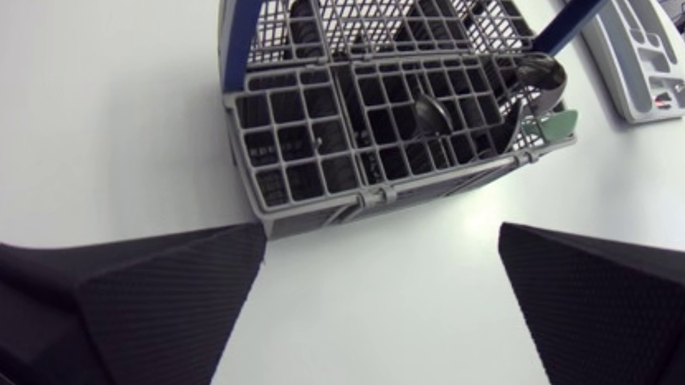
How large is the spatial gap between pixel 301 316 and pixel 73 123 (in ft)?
0.82

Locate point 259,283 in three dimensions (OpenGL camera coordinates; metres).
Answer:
(-0.062, -0.069, -0.273)

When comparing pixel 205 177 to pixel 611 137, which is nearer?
pixel 205 177

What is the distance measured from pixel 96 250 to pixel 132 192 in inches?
9.39

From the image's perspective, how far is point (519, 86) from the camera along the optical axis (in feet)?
0.73

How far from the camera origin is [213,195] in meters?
0.28

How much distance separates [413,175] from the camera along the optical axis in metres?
0.19

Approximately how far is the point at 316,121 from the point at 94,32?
278 millimetres

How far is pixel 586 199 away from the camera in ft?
1.20

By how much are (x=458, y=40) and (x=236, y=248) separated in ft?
0.69

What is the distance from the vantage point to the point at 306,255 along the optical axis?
0.939ft

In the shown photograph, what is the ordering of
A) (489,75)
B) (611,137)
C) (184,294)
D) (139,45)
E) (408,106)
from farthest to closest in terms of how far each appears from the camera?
1. (611,137)
2. (139,45)
3. (489,75)
4. (408,106)
5. (184,294)

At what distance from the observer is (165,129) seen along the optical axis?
0.928 ft

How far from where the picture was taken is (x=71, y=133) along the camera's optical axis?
26.0cm

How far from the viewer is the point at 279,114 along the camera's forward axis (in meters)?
0.19

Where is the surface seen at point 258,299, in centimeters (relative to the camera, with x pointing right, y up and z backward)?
(-6.4, -8.1, -27.0)

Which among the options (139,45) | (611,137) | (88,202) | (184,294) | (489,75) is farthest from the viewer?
(611,137)

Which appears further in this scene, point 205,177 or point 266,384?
point 205,177

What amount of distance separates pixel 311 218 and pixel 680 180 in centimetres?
61.2

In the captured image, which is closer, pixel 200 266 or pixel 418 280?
pixel 200 266

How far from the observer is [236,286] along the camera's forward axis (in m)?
0.09

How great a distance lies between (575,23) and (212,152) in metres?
0.28

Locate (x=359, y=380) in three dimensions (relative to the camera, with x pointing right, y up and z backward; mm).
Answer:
(9, -149, -269)
